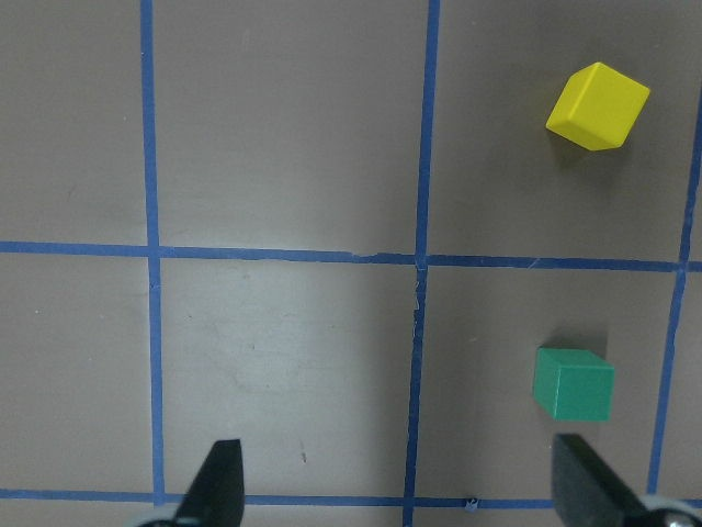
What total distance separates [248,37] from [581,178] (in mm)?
313

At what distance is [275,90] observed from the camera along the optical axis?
43.3cm

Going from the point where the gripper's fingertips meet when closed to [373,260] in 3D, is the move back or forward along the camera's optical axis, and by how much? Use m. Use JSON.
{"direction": "forward", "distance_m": 0.298}

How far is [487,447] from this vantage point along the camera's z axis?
48.8cm

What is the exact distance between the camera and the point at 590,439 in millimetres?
489

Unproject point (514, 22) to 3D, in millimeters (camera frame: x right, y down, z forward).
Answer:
(136, -206, 430)

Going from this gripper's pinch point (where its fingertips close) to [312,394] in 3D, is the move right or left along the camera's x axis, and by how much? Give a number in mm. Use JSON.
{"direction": "left", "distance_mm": 52}

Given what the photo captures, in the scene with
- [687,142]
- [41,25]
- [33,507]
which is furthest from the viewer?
[33,507]

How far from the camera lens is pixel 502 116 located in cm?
44.1

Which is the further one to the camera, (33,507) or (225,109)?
(33,507)

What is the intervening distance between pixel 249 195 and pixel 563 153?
0.28 metres

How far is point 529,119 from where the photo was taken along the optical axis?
44.2 centimetres

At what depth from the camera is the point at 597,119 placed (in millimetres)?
394

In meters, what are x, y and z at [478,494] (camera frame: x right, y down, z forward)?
(0.122, 0.223, 0.495)

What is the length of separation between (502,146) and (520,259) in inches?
4.02

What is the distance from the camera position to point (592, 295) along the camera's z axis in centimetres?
46.7

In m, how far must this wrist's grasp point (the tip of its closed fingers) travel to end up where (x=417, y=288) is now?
0.31

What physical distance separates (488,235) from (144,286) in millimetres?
313

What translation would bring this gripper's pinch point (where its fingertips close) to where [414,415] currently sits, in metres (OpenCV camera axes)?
(0.044, 0.084, 0.321)

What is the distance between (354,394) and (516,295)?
0.574ft

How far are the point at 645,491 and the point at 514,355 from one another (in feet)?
0.65

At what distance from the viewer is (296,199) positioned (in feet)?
1.47

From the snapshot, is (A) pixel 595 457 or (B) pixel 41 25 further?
(B) pixel 41 25

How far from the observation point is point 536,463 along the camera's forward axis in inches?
19.36

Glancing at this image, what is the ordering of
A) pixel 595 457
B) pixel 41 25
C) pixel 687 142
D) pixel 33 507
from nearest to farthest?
1. pixel 595 457
2. pixel 41 25
3. pixel 687 142
4. pixel 33 507

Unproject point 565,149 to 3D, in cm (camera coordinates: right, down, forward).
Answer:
(18.6, -10.2, 44.7)

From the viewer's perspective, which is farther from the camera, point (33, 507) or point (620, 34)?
point (33, 507)
